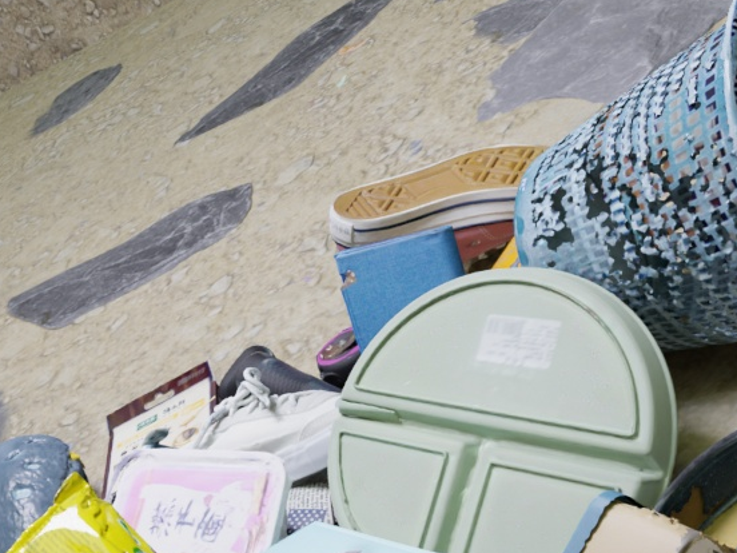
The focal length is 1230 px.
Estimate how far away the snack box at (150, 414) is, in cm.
104.5
